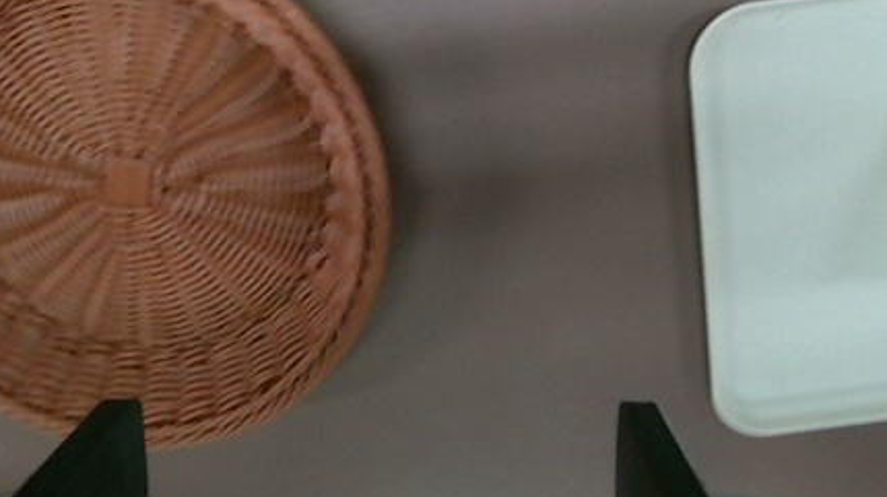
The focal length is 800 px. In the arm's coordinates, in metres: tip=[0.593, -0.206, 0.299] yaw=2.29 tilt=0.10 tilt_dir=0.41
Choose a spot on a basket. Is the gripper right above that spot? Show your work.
Basket: at (102, 176)
Going straight down, the gripper lands at: (436, 115)
Gap right in the picture ≈ -0.188 m
Gap up in the picture ≈ -0.031 m
Picture right, in the arm's axes = (cos(yaw), sin(yaw)) = (cos(2.29), sin(2.29)) = (-0.659, 0.752)
Picture up, in the arm's axes = (-sin(yaw), cos(yaw)) = (-0.752, -0.659)
Move = gap right × picture right + gap up × picture up = -0.188 × (-0.659, 0.752) + (-0.031) × (-0.752, -0.659) = (0.147, -0.121) m
Target = tip + move = (0.593, -0.206) + (0.147, -0.121) = (0.740, -0.327) m
Distance to move = √(0.147² + (-0.121)²) = 0.190 m
Lined up (within 0.02 m)? 0.190 ≥ 0.02, so no
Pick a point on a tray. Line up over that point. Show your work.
Tray: at (834, 209)
Going straight down, the gripper lands at: (436, 115)
Gap right in the picture ≈ 0.227 m
Gap up in the picture ≈ -0.057 m
Picture right, in the arm's axes = (cos(yaw), sin(yaw)) = (cos(2.29), sin(2.29)) = (-0.659, 0.752)
Picture up, in the arm's axes = (-sin(yaw), cos(yaw)) = (-0.752, -0.659)
Move = gap right × picture right + gap up × picture up = 0.227 × (-0.659, 0.752) + (-0.057) × (-0.752, -0.659) = (-0.107, 0.208) m
Target = tip + move = (0.593, -0.206) + (-0.107, 0.208) = (0.486, 0.002) m
Distance to move = √((-0.107)² + 0.208²) = 0.234 m
Lined up already (within 0.02 m)? 0.234 ≥ 0.02, so no
